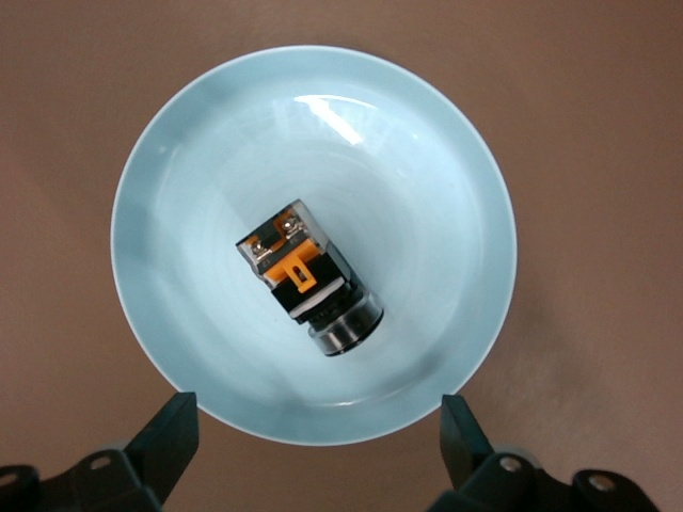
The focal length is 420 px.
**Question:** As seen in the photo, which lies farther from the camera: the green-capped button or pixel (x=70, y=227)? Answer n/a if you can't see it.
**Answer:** n/a

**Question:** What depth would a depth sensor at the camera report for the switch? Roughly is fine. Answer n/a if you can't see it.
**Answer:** ~173 millimetres

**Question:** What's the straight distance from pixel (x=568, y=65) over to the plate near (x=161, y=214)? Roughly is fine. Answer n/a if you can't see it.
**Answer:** ~200 millimetres

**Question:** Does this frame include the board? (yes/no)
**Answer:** no

